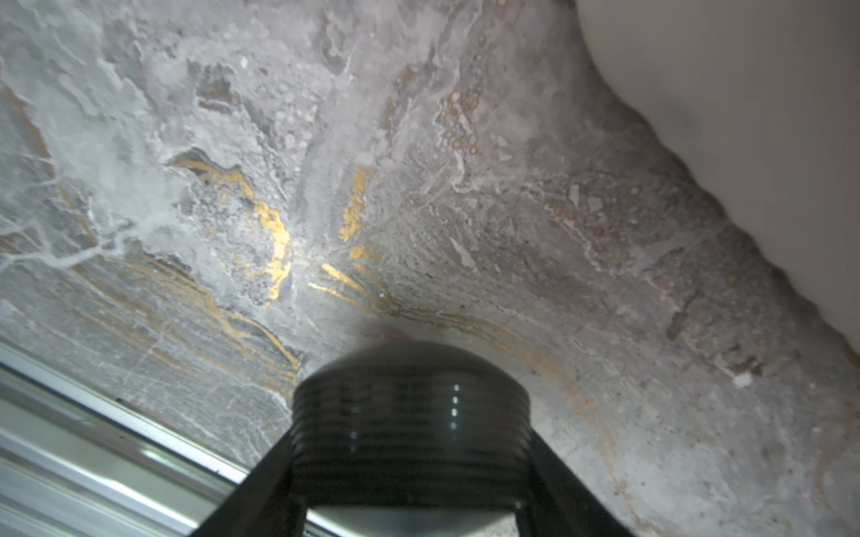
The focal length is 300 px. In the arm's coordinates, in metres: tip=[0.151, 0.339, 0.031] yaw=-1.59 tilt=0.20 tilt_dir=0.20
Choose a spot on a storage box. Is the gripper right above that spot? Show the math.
Storage box: pixel (744, 117)
Going straight down, the gripper lands at: (417, 387)
Offset right in the image ≈ 0.093 m
Offset up in the image ≈ 0.090 m
Image right, in the arm's axes = (cos(yaw), sin(yaw)) = (cos(-1.59), sin(-1.59)) = (-0.019, -1.000)
Image up, in the arm's axes = (-sin(yaw), cos(yaw)) = (1.000, -0.019)
Move = offset right · image right + offset up · image up = 0.093 · (-0.019, -1.000) + 0.090 · (1.000, -0.019) = (0.088, -0.095) m
Goal = tip + move = (0.151, 0.339) + (0.088, -0.095) = (0.239, 0.244) m
Length of the move = √(0.088² + (-0.095)²) = 0.129 m
Lined up (within 0.02 m)? 0.129 ≥ 0.02, so no
